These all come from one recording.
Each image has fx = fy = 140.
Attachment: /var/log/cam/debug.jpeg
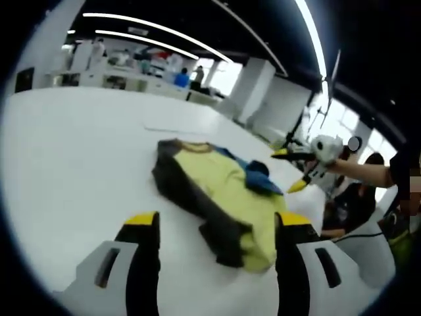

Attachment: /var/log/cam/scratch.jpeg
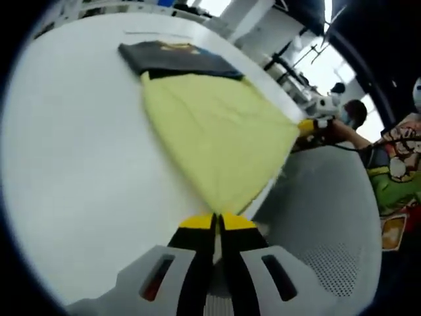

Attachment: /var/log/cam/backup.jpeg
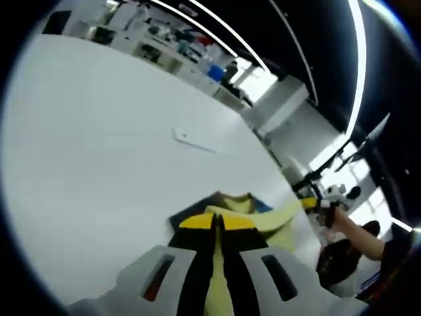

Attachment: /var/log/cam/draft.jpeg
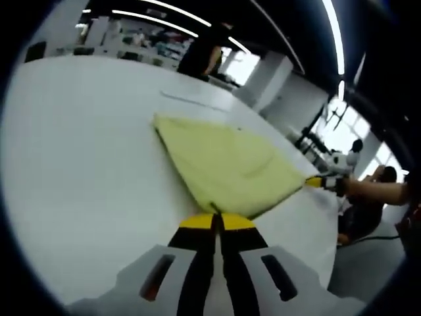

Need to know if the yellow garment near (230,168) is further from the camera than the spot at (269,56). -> No
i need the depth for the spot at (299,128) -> 3.9 meters from the camera.
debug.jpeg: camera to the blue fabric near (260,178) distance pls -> Somewhere near 0.4 meters.
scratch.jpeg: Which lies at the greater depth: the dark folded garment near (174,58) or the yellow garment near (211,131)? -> Looks like the dark folded garment.
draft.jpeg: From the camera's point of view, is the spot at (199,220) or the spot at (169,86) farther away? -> That would be the spot at (169,86).
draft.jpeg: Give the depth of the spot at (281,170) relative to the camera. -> 0.3 meters or so.
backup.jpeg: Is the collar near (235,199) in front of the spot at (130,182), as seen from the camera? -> No
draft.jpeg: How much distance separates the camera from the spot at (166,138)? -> 0.2 meters from the camera.
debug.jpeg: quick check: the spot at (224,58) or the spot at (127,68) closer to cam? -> Going with the spot at (127,68).
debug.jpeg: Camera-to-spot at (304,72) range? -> I'd estimate 3.2 meters.
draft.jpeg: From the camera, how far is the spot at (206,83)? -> It's about 1.0 meters away.
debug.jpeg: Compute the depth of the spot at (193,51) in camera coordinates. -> About 5.2 meters.
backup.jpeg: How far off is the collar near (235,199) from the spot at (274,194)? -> They're about 0.3 meters apart.
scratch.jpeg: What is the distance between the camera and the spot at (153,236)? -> Maybe 0.1 meters.
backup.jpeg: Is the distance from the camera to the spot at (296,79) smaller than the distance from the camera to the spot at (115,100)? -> No
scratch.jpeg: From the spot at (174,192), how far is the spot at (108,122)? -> The distance is about 0.1 meters.
